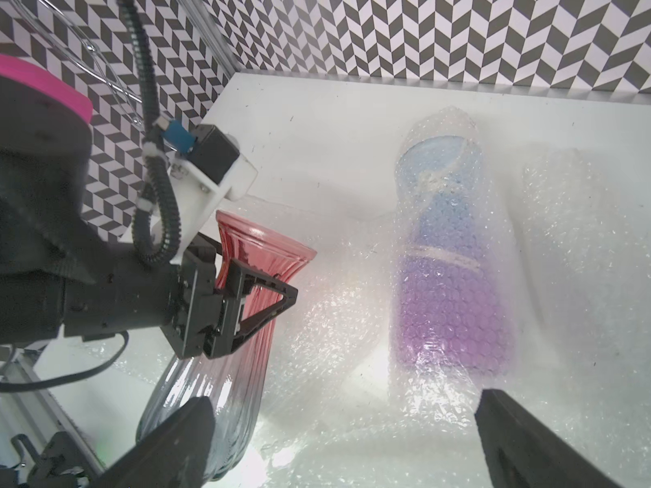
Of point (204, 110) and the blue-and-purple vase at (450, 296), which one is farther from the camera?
Point (204, 110).

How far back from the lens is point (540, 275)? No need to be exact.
294 mm.

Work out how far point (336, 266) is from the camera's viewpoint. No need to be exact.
370 mm.

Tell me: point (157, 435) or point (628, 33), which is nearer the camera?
Point (157, 435).

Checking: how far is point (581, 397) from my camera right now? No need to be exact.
247 mm.

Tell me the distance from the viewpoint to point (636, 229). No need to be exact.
294 mm.

